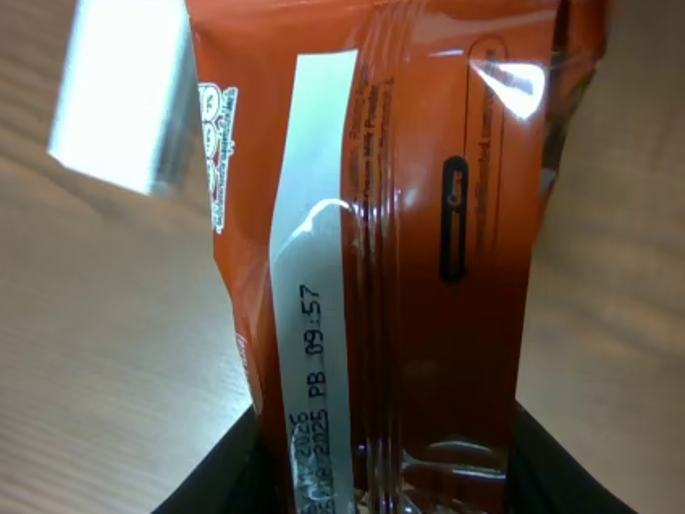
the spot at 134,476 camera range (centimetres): 29.6
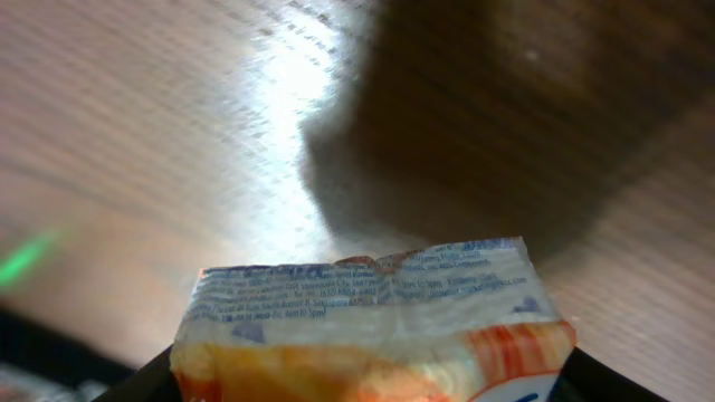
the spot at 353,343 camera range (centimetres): 6.2
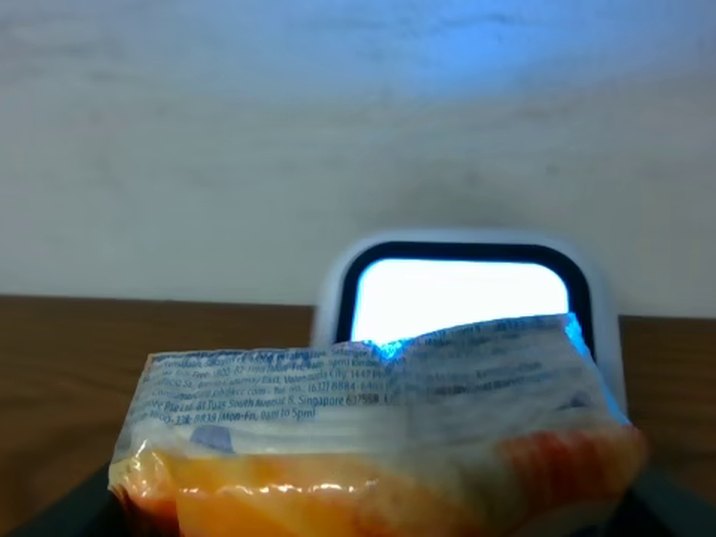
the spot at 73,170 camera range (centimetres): 21.7
